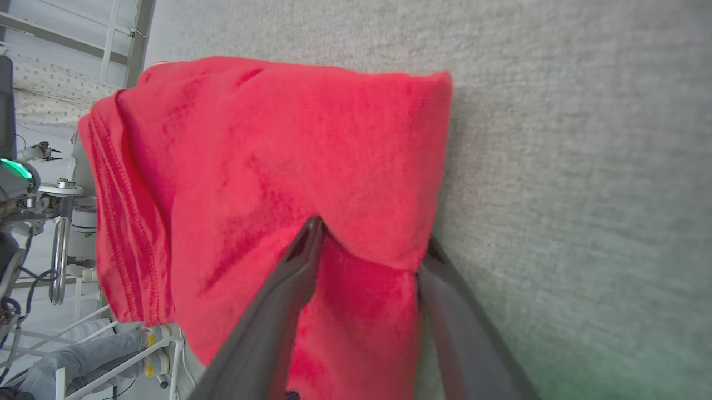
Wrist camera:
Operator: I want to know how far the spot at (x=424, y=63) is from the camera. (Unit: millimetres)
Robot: 92 millimetres
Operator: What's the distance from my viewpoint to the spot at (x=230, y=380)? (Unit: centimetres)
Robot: 6 centimetres
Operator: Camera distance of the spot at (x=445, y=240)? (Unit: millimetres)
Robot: 87 millimetres
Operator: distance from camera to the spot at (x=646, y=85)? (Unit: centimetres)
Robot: 5 centimetres
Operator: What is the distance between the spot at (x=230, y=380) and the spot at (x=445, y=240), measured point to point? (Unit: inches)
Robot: 3 inches
